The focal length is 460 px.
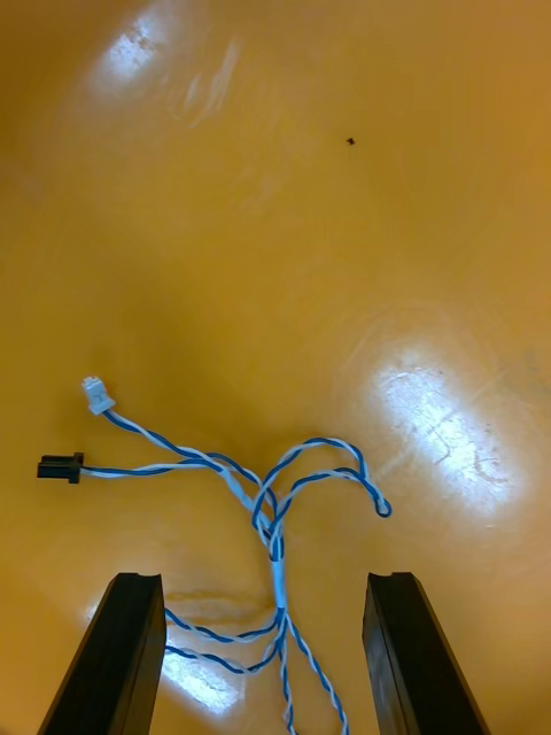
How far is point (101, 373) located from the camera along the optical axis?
0.399ft

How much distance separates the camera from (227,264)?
0.118m

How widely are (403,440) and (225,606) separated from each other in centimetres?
7.8

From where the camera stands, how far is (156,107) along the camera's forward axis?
0.351ft

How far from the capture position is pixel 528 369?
0.443 ft

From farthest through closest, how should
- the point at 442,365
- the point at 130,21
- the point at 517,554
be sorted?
the point at 517,554
the point at 442,365
the point at 130,21

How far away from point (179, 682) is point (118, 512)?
67 millimetres

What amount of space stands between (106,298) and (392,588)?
9.6 cm

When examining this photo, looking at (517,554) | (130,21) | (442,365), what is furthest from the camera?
(517,554)

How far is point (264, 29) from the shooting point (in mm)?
105

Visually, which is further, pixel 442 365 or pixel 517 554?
pixel 517 554

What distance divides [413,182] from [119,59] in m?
0.077

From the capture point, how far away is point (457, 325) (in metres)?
0.129

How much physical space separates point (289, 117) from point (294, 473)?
0.096 m

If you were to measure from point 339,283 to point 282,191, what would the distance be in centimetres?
2.8

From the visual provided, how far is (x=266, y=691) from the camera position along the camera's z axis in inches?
6.10

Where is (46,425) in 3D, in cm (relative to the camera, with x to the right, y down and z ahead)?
(-6.0, 1.6, 12.4)

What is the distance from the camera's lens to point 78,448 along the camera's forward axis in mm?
126

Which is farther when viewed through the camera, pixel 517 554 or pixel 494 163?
pixel 517 554

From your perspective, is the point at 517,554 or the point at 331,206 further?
the point at 517,554

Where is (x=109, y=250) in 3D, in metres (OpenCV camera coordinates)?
(-0.039, -0.029, 0.114)

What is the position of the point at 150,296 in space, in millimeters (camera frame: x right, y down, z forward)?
(-30, -18, 118)

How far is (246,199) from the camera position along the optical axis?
11.4 centimetres
